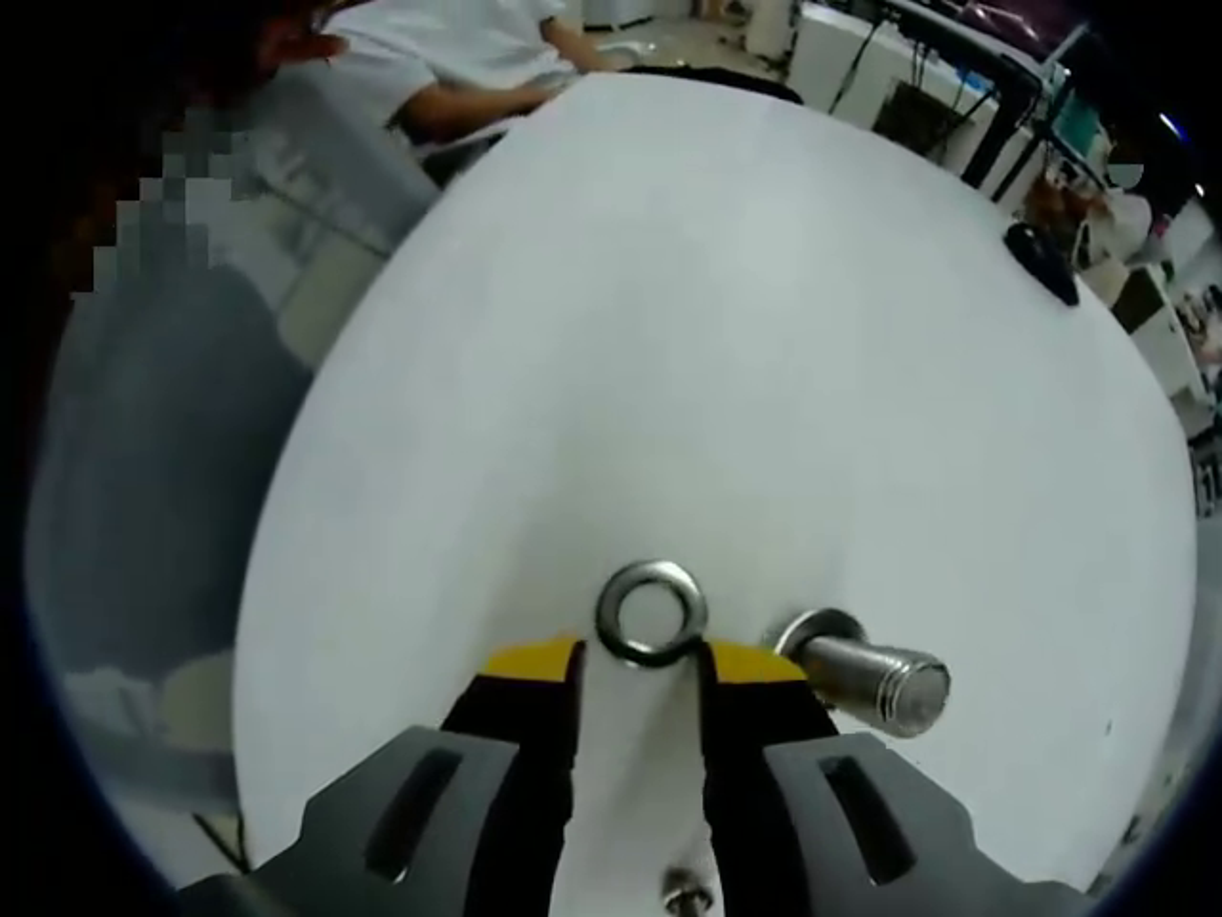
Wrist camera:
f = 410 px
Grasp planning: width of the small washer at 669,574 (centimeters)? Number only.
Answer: 3.5
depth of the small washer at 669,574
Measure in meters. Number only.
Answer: 0.126
